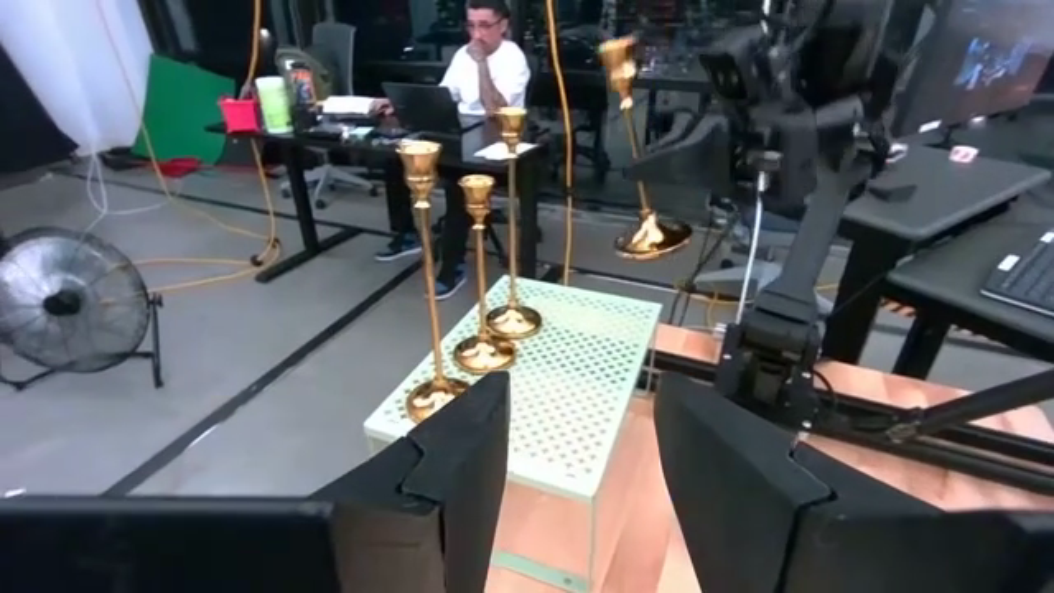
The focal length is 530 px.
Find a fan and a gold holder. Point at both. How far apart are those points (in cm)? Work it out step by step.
Fan: at (78, 305), depth ≈ 194.7 cm
Gold holder: at (437, 387), depth ≈ 50.1 cm
Gap across the image ≈ 159.0 cm
Depth gap = 194.7 - 50.1 = 144.6 cm
Distance = √(gap across the image² + depth gap²) = √(159.0² + 144.6²) = 214.9 cm
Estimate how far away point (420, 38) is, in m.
3.72
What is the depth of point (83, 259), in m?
1.92
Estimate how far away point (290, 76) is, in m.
2.44
